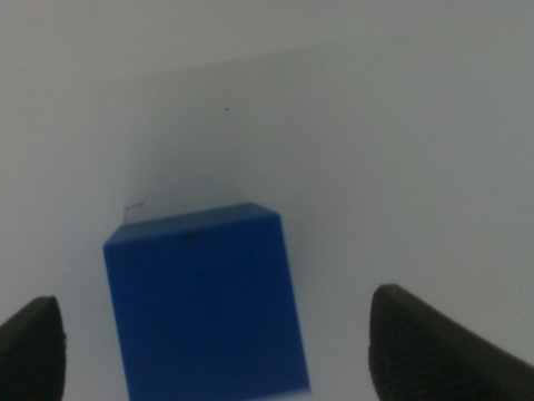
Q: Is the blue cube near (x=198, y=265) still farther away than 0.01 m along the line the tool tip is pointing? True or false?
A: True
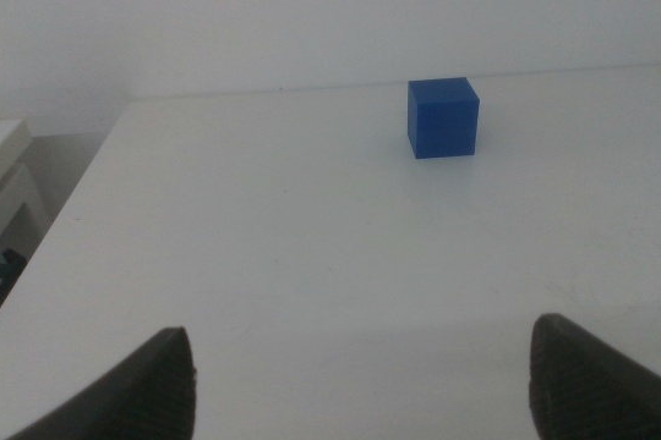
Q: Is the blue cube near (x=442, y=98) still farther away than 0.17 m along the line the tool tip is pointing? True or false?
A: True
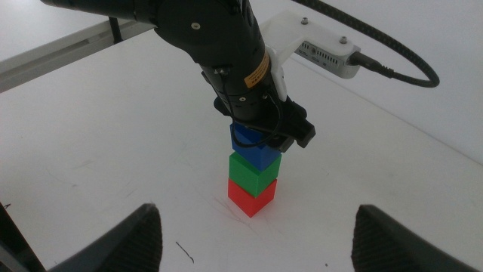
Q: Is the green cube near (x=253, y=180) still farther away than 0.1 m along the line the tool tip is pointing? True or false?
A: True
